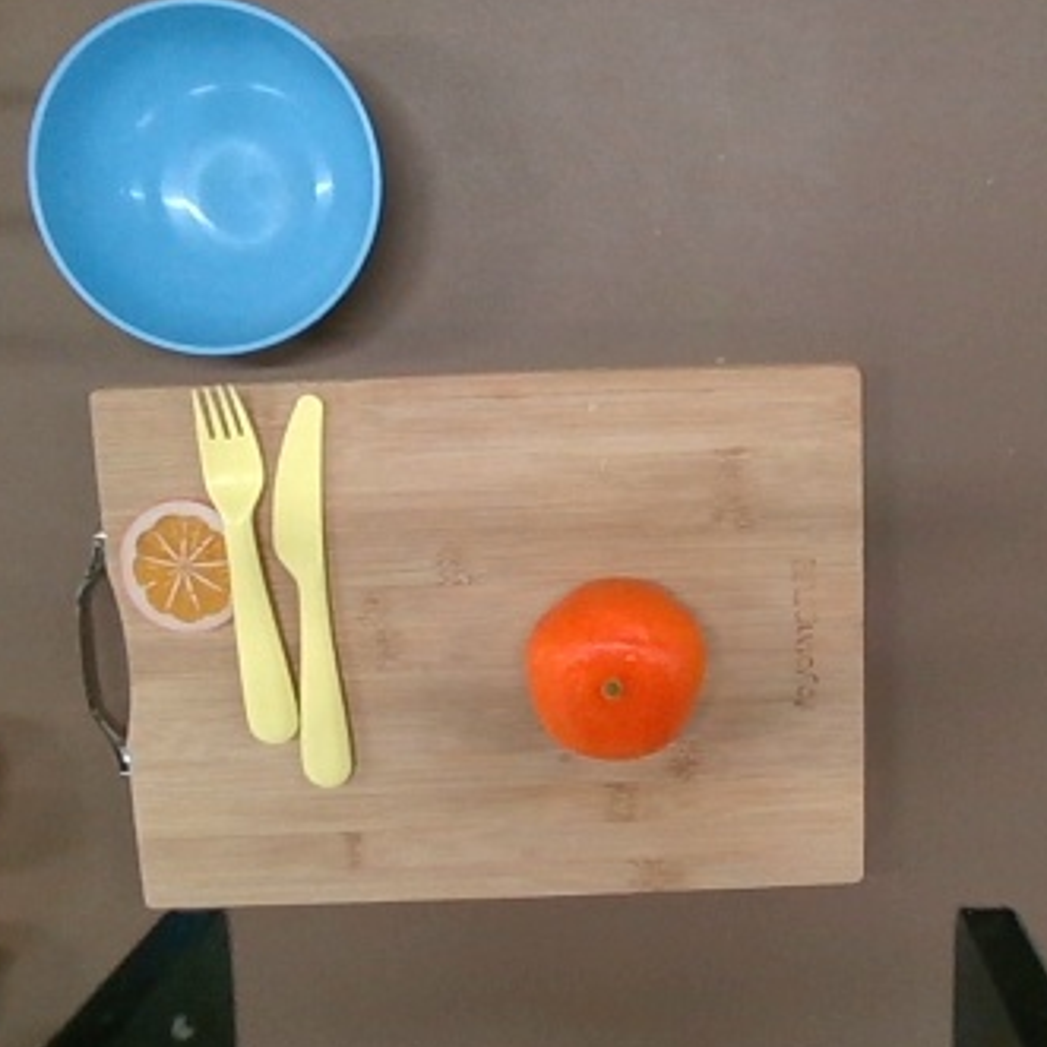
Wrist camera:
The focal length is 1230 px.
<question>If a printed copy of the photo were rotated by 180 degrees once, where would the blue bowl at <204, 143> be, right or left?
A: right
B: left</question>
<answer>A</answer>
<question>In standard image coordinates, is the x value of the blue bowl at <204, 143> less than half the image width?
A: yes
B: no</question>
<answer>A</answer>
